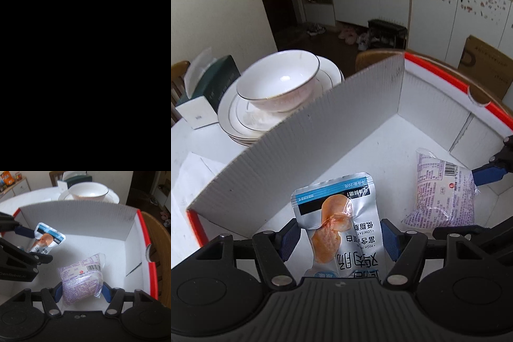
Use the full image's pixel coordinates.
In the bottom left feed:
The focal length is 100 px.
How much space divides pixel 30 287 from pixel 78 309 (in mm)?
121

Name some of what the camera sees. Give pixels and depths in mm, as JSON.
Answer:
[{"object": "purple-printed bag", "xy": [81, 280], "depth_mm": 123}]

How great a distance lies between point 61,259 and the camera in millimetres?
229

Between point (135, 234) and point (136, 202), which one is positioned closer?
point (135, 234)

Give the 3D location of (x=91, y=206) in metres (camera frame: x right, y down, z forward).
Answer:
(0.012, -0.099, 0.178)

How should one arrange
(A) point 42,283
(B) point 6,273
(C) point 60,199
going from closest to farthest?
(B) point 6,273 < (A) point 42,283 < (C) point 60,199

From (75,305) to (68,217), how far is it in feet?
0.62

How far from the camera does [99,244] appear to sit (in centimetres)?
24.5

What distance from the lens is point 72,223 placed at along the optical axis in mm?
224

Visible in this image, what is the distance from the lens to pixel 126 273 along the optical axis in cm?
20.2

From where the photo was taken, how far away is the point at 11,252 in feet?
0.31

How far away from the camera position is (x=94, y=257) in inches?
5.92

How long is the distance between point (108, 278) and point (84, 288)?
98mm

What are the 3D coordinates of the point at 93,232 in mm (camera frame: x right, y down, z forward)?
(21, -60, 244)

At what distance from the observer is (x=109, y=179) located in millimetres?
832

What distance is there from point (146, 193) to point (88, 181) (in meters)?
2.68

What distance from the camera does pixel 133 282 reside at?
0.511 feet

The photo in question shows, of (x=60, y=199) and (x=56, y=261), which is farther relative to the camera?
(x=60, y=199)
